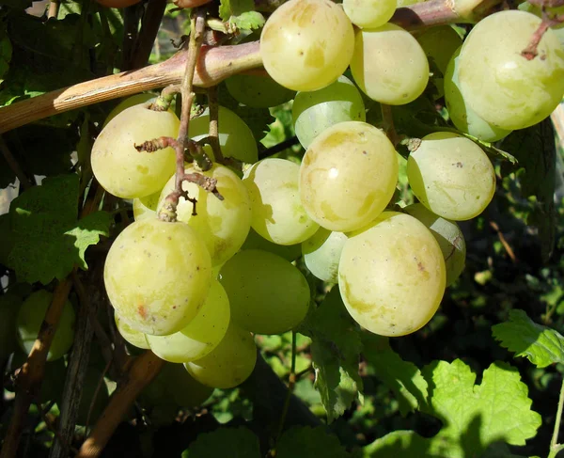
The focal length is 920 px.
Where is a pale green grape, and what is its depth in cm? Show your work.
Pixel: (392, 275)
Edges: (389, 335), (395, 212)
Apparent size = √((395 − 389)² + (335 − 212)²) = 123 px
Physical size ≈ 2.4 cm
Distance = focal length × physical size ÷ apparent size = 920 × 2.4 ÷ 123 = 18.0 cm
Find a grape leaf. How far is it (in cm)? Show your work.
Pixel: (335, 354)
Edges: (331, 290), (340, 415)
Apparent size = √((340 − 331)² + (415 − 290)²) = 125 px
Physical size ≈ 3.2 cm
Distance = focal length × physical size ÷ apparent size = 920 × 3.2 ÷ 125 = 23.6 cm
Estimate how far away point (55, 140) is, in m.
0.258
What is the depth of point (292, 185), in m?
0.191
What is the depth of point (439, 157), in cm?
18.6
